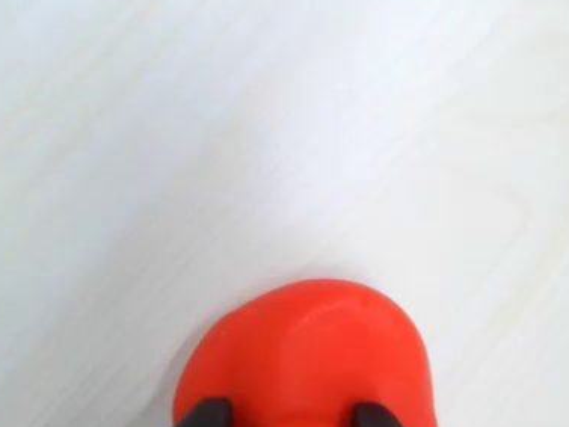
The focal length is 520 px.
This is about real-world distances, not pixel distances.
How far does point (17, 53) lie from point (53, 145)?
0.085ft

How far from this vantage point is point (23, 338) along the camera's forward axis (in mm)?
127

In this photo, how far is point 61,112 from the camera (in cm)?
13.8

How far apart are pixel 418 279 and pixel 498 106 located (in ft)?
0.197

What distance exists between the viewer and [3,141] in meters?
0.135

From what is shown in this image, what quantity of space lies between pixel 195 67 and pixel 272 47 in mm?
23

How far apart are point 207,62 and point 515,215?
0.100m

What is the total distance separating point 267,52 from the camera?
0.153 metres

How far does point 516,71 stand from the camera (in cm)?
17.1

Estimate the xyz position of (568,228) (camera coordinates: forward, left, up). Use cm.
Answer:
(16.4, -8.5, -0.5)

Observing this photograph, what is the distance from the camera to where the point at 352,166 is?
15.2cm

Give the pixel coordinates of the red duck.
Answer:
(310, 387)

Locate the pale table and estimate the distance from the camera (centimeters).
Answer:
(115, 92), 14.2 centimeters

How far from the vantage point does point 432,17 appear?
166 millimetres

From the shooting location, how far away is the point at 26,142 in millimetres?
136

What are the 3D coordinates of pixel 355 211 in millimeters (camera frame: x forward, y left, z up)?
(150, -20, 0)
